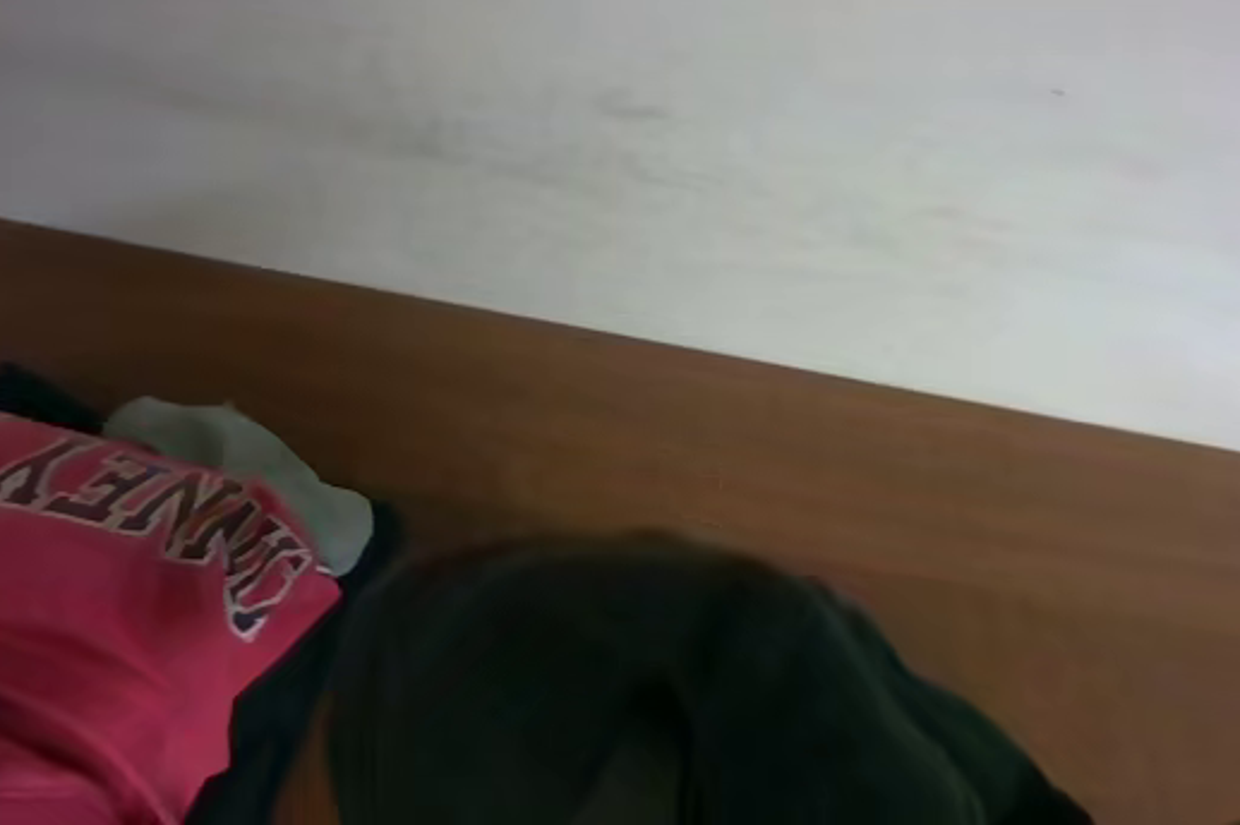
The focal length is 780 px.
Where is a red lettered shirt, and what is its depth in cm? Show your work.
Location: (142, 588)
Edge pixels: (2, 717), (171, 461)
Apparent span = sqrt((171 - 2)**2 + (717 - 461)**2) = 307 px
True span ~ 9.9 cm
Distance = focal length * true span / apparent span = 780 * 9.9 / 307 = 25.2 cm
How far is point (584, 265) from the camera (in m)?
0.501
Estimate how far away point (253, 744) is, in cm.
31.4
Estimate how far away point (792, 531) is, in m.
0.462
